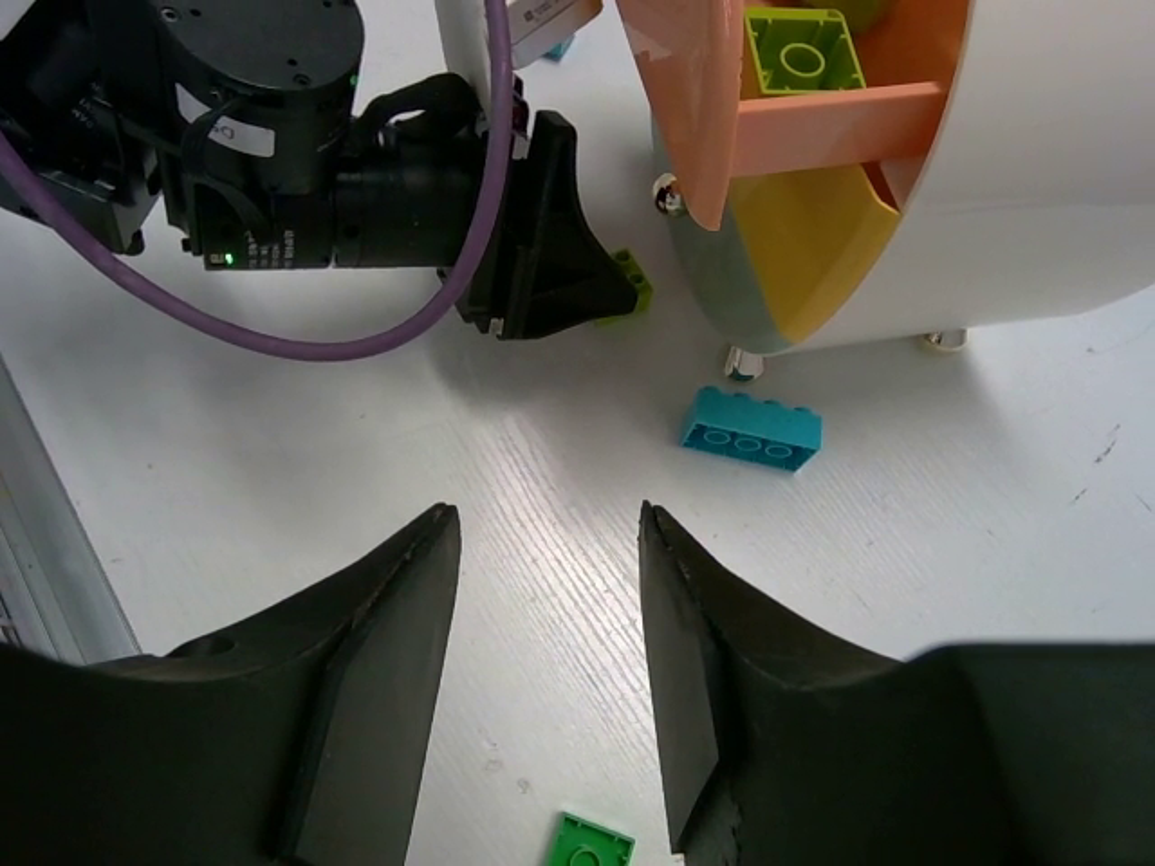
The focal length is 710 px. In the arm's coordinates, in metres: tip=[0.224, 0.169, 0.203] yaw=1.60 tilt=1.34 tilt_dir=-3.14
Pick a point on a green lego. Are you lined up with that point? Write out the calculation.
Green lego: at (800, 46)
Spot straight below the gripper: (514, 659)
Error right in the picture ≈ 0.068 m
Error up in the picture ≈ 0.142 m
Picture right, in the arm's axes = (cos(yaw), sin(yaw)) = (cos(1.60), sin(1.60)) = (-0.029, 1.000)
Picture up, in the arm's axes = (-sin(yaw), cos(yaw)) = (-1.000, -0.029)
Move = error right × picture right + error up × picture up = 0.068 × (-0.029, 1.000) + 0.142 × (-1.000, -0.029) = (-0.144, 0.064) m
New position = tip + move = (0.224, 0.169) + (-0.144, 0.064) = (0.080, 0.233) m
Distance to move = √((-0.144)² + 0.064²) = 0.158 m
Lined up (within 0.02 m)? 0.158 ≥ 0.02, so no
